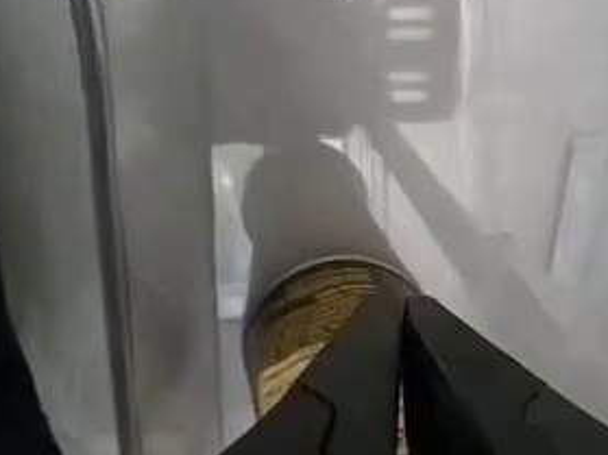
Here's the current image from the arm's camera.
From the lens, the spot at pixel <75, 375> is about 0.190 m away.
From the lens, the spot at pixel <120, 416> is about 0.197 m away.
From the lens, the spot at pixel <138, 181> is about 0.172 m away.
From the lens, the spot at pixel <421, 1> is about 0.159 m away.
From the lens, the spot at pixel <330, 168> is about 0.173 m away.
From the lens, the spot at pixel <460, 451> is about 0.070 m away.
